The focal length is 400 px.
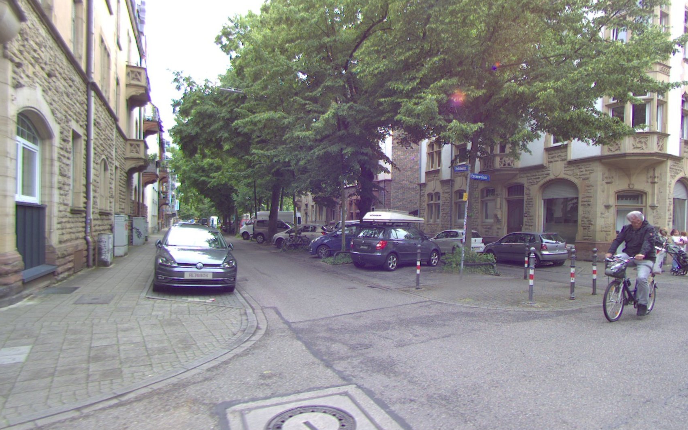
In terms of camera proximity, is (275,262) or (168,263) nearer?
(168,263)

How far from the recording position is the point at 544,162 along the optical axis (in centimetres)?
2032

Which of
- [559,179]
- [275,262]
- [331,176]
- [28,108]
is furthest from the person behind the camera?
[559,179]

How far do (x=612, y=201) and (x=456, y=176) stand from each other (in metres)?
10.4

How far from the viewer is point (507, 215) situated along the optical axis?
22947 millimetres

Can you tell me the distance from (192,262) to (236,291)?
1169 mm

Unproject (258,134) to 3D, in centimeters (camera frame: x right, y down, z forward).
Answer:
(-567, -513, 2669)

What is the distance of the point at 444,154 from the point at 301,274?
63.9 feet

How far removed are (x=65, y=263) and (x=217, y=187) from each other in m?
40.4

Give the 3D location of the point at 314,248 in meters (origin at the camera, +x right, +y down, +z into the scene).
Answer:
(-1.31, 1.42, 17.55)

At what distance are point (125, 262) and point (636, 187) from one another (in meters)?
20.6

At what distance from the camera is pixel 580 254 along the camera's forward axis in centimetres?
1831

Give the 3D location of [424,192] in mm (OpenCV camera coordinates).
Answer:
(6154, -1683, 30469)

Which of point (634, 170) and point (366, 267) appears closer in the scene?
point (366, 267)

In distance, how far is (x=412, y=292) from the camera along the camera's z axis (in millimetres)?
8452

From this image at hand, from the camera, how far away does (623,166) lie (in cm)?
1743

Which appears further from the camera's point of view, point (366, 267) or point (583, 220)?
point (583, 220)

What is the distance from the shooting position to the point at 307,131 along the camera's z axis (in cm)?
1271

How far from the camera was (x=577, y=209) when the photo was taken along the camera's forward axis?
18581 millimetres

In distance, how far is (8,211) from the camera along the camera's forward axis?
6978mm

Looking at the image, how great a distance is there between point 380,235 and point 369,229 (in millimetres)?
1425

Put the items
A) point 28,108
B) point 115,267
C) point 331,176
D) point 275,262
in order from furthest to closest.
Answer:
point 331,176, point 275,262, point 115,267, point 28,108

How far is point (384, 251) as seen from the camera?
42.4 feet
